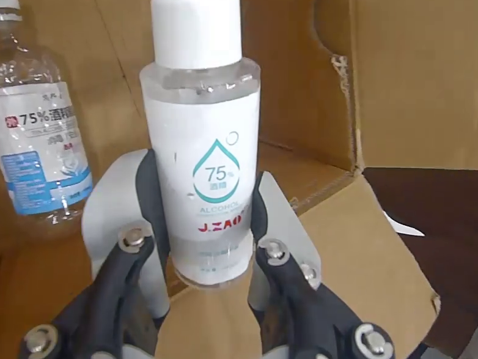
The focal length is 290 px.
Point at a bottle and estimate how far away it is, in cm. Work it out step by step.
Position in the image: (202, 90)
Opposite edges: (141, 81), (255, 64)
Size in pixels = √((255 - 141)² + (81 - 64)²) = 115 px
Real size ≈ 3.8 cm
Depth = focal length × real size / size in pixels = 290 × 3.8 / 115 = 9.6 cm
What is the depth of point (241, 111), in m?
0.10
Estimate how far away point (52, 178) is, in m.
0.22
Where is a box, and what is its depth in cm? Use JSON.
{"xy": [413, 1], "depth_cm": 16.2}
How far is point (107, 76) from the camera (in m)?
0.27
